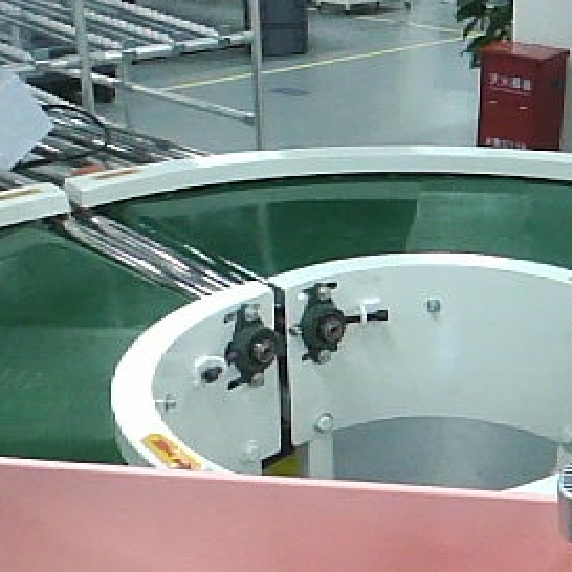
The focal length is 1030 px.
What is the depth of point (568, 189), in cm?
176.5
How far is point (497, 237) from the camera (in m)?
1.554
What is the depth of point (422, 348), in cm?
139.6
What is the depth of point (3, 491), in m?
0.482
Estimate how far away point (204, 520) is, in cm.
49.6
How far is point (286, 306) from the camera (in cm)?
128.6
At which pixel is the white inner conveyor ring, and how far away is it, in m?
(445, 365), 1.403 m
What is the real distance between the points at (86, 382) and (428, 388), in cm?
48.7
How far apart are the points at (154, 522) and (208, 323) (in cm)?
71.9
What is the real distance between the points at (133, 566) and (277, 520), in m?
0.078
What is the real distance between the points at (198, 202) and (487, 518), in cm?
135.6
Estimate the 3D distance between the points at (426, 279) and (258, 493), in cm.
88.5
